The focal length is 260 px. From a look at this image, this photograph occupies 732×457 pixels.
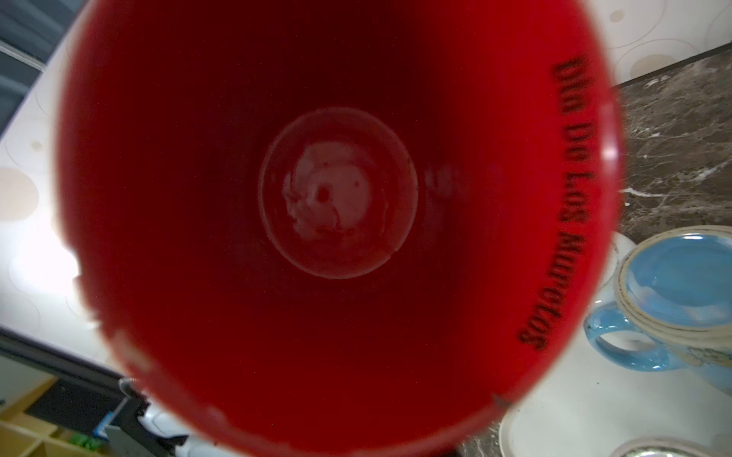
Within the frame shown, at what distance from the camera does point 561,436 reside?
276 millimetres

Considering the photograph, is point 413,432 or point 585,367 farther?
point 585,367

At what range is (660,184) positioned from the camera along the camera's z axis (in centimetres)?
31.8

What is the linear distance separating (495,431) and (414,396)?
385mm

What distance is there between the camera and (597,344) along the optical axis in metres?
0.23

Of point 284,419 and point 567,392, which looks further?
point 567,392

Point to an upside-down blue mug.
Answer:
(673, 308)

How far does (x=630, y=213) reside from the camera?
0.33m

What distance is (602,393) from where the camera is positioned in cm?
26.5

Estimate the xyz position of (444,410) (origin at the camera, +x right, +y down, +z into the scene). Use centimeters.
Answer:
(1.7, 3.8, 5.6)

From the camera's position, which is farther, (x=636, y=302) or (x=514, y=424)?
(x=514, y=424)

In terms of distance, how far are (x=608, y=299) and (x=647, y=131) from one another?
298mm

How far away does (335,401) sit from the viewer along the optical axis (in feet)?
0.21

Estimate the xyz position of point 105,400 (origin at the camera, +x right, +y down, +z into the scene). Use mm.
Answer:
(-591, 371, 579)

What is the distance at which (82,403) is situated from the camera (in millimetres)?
583

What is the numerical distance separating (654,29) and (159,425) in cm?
81.3

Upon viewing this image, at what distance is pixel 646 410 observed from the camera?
0.23 meters
